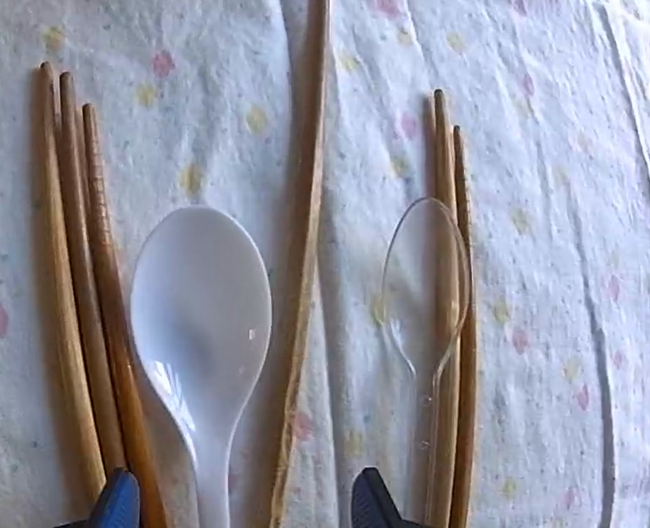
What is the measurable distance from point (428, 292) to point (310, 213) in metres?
0.048

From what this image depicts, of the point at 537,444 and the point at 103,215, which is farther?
the point at 537,444

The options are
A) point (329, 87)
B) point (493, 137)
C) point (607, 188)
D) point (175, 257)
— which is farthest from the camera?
point (607, 188)

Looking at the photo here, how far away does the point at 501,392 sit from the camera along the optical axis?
0.177m

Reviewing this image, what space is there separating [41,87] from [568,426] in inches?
8.83

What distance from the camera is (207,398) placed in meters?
0.133

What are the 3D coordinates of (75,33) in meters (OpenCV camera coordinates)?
(-0.074, -0.077, 0.141)

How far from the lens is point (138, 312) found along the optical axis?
0.426 feet

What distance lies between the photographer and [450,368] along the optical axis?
0.166 m

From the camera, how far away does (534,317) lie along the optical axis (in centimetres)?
18.6

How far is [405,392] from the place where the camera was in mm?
163

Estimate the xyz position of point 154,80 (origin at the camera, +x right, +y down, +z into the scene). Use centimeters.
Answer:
(-5.0, -5.8, 14.8)

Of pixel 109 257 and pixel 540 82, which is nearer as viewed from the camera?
pixel 109 257

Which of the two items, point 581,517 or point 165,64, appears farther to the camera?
point 581,517

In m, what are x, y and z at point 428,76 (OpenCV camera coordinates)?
(0.039, -0.069, 0.182)

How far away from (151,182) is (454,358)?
4.31 inches

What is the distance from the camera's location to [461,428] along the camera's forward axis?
6.56 inches

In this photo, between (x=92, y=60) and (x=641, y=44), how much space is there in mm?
280

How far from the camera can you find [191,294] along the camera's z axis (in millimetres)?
132

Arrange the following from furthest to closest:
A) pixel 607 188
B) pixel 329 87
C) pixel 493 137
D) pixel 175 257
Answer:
pixel 607 188
pixel 493 137
pixel 329 87
pixel 175 257

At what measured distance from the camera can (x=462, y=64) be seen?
18.9cm

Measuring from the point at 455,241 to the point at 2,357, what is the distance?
145mm
